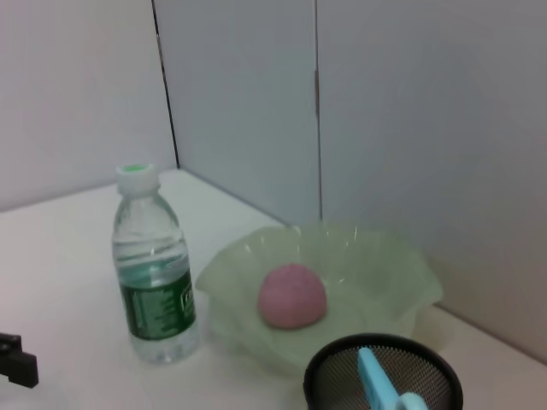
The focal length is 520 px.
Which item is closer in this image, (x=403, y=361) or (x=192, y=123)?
(x=403, y=361)

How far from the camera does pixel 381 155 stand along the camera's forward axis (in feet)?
1.682

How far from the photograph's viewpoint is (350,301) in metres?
0.516

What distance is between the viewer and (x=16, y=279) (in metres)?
0.603

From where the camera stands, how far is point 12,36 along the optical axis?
73.2 centimetres

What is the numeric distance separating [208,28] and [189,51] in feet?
0.249

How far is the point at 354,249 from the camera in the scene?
1.783ft

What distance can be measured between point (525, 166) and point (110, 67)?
64.9cm

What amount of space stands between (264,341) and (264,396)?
0.053 m

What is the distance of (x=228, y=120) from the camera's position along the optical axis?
2.441 feet

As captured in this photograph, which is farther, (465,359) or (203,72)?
(203,72)

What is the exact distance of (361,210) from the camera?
561 mm

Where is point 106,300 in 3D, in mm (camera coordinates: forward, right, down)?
(553, -183, 100)

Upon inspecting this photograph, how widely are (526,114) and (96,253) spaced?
50.6 centimetres

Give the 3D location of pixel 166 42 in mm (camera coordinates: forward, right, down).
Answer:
(833, -181, -263)

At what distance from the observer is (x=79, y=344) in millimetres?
486

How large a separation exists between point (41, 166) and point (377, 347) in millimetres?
672

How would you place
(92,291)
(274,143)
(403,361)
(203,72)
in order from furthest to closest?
(203,72) → (274,143) → (92,291) → (403,361)

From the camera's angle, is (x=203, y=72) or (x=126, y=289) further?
(x=203, y=72)

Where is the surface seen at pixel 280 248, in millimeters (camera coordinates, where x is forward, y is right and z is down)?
(548, 2, 45)

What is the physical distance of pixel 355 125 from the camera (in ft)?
1.742

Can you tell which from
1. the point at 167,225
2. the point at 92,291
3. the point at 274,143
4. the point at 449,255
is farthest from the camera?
the point at 274,143

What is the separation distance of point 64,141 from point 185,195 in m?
0.208
